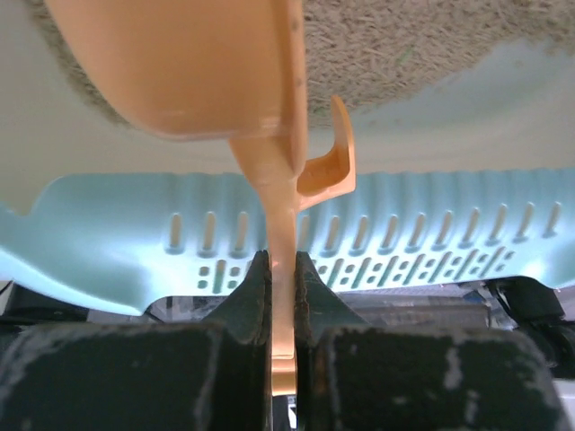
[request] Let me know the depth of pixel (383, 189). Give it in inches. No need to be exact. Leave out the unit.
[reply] 6
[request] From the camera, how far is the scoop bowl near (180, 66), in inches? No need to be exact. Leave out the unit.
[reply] 3
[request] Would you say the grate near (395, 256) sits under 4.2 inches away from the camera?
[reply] no
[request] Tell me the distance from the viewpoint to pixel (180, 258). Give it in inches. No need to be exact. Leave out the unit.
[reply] 6
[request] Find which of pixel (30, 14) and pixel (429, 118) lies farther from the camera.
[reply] pixel (429, 118)
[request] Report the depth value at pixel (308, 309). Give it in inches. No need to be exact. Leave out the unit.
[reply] 4
